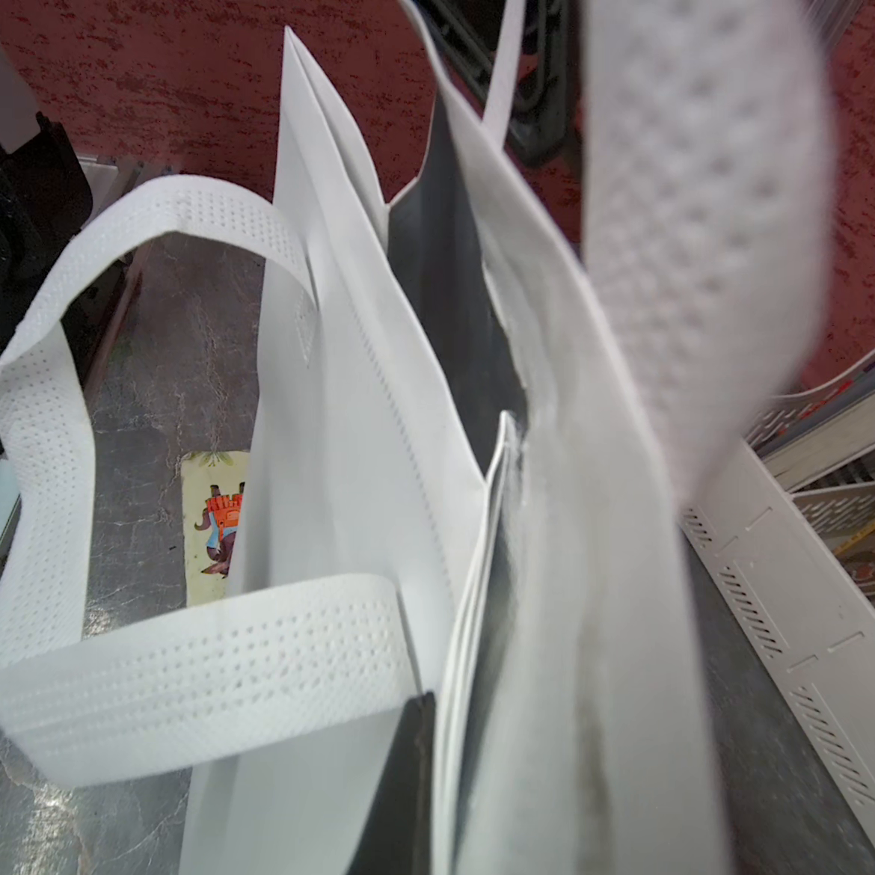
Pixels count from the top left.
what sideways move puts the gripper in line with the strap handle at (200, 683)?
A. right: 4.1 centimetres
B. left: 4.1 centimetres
B
